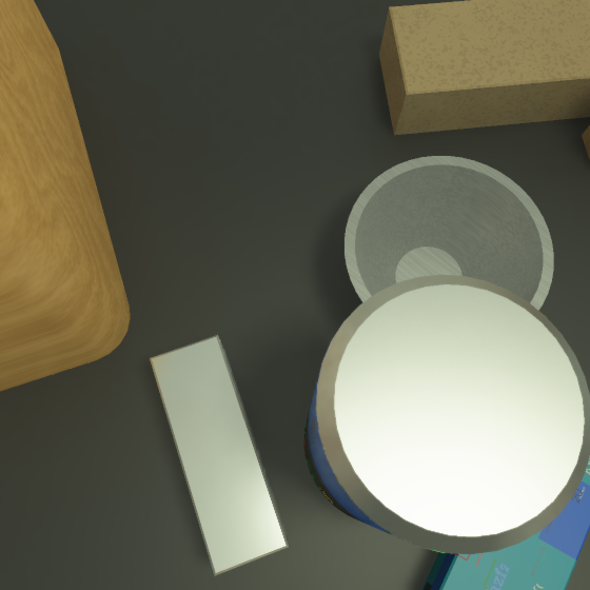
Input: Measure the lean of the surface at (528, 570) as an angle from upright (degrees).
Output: approx. 90°
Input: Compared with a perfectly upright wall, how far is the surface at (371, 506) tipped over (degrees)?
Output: approx. 45°
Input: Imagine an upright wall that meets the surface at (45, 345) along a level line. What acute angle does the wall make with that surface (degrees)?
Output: approx. 0°
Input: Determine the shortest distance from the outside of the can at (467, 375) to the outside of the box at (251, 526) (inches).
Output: approx. 0.7 inches
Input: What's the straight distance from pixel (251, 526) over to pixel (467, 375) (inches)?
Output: approx. 4.4 inches
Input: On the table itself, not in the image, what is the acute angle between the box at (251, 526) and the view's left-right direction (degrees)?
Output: approx. 70°
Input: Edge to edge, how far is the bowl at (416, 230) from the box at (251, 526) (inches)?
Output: approx. 2.2 inches
